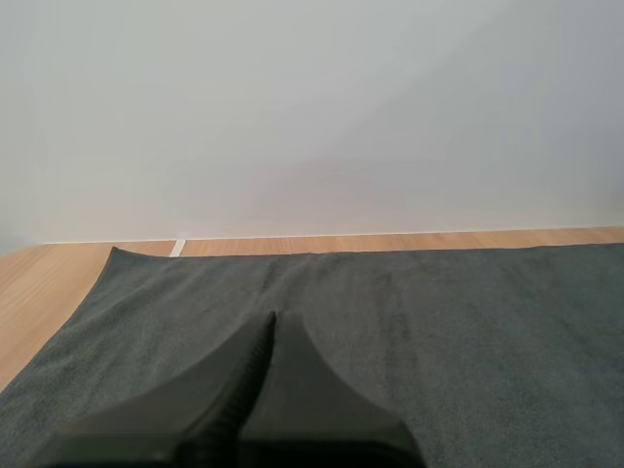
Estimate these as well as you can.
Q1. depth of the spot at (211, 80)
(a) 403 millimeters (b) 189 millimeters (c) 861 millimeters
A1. (a) 403 millimeters

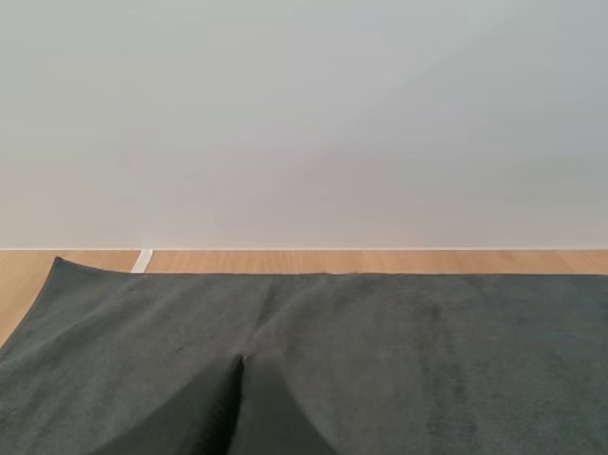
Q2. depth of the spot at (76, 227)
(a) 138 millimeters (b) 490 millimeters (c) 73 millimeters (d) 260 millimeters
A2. (b) 490 millimeters

